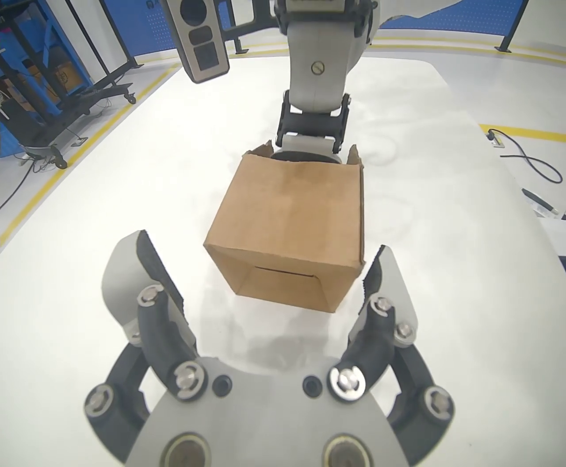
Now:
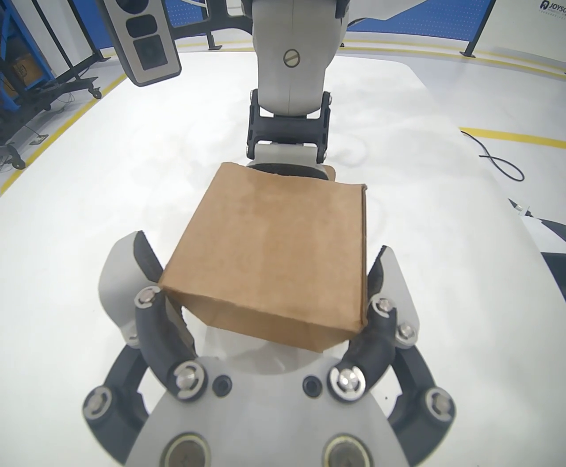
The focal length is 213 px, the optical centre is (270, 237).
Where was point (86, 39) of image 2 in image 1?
[121, 47]
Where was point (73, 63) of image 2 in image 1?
[110, 70]
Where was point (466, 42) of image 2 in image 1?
[501, 37]
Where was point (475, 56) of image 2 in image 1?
[511, 51]
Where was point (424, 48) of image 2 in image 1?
[457, 43]
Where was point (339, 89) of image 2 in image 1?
[365, 89]
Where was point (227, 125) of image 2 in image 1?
[255, 126]
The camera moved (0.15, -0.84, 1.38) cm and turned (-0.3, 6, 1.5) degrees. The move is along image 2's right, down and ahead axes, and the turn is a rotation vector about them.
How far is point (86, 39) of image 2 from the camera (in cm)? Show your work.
Match in image 1: (121, 47)
Lens distortion: too large to triangulate
Depth by eye ≈ 224.1 cm
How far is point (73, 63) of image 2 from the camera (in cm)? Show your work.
Match in image 1: (110, 70)
Lens distortion: too large to triangulate
Depth by eye ≈ 211.9 cm
